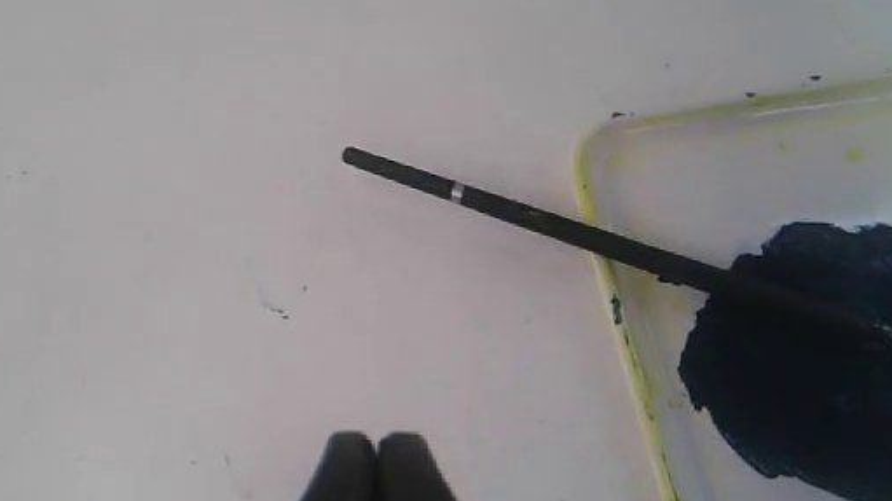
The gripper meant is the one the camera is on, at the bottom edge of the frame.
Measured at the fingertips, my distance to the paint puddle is 12.2 in.
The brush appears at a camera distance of 14.9 in.
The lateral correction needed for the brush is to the right.
